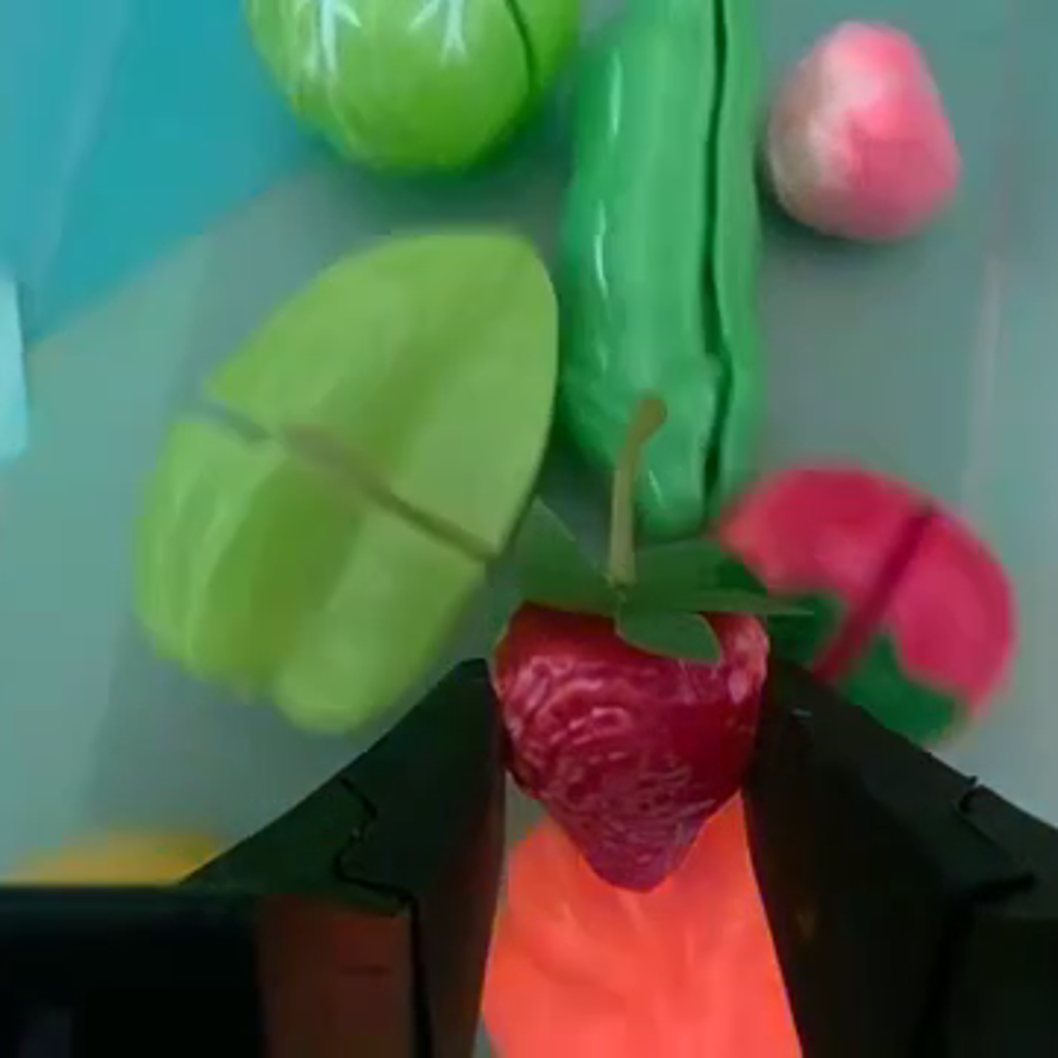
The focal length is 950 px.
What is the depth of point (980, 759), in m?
0.156
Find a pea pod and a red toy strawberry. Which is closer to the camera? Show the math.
Pea pod: at (659, 245), depth ≈ 14.1 cm
Red toy strawberry: at (633, 648), depth ≈ 9.4 cm
Compare the depths: 9.4 < 14.1
Closer: red toy strawberry
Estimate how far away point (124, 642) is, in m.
0.158
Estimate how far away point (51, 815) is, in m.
0.153
